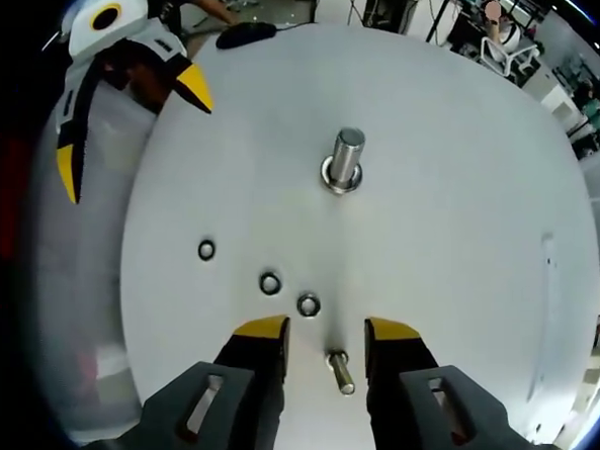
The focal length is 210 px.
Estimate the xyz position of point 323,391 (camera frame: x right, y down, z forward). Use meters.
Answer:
(0.017, 0.143, 0.142)

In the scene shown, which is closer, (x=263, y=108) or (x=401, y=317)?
(x=401, y=317)

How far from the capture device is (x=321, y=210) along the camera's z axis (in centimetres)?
18.3

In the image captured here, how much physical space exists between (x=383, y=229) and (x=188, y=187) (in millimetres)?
192

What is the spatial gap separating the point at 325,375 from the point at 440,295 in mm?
125

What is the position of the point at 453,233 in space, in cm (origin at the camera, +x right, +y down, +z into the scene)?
(15.1, 0.8, 17.3)

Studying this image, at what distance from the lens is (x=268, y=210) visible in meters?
0.185

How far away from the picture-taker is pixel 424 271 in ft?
0.543

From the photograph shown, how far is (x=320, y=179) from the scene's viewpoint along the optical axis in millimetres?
191

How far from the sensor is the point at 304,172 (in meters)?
0.194

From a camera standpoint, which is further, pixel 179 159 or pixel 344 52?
pixel 344 52

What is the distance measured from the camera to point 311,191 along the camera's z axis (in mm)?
189

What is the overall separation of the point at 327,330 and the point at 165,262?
0.528 ft

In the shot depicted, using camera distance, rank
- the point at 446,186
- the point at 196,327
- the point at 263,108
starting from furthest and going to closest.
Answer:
the point at 263,108
the point at 446,186
the point at 196,327

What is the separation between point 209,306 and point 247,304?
35 mm

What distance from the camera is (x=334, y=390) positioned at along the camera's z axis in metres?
0.142

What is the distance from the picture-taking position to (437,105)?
21.8cm

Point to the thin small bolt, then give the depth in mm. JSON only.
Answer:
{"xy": [339, 371], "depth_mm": 121}
